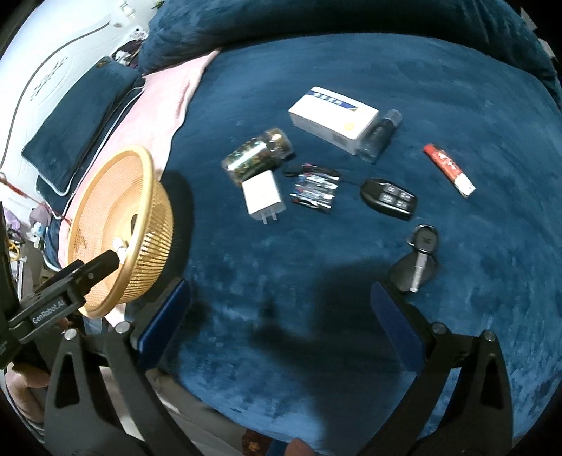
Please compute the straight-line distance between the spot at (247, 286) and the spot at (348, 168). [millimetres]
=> 187 mm
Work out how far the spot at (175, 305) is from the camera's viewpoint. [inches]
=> 3.5 in
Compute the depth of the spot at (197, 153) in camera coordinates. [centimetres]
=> 35.3 cm
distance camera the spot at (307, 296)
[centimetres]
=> 21.3 cm
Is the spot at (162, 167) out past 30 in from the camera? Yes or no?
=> no
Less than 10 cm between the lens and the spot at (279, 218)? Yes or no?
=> no
